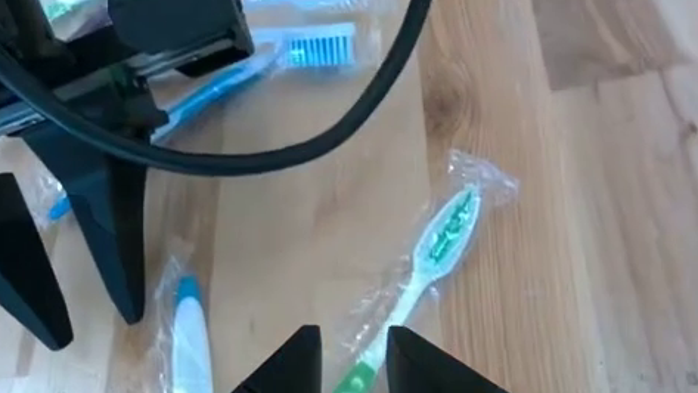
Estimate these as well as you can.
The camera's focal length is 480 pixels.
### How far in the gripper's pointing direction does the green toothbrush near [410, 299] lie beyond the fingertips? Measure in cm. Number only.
4.9

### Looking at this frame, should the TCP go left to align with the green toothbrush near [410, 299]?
no

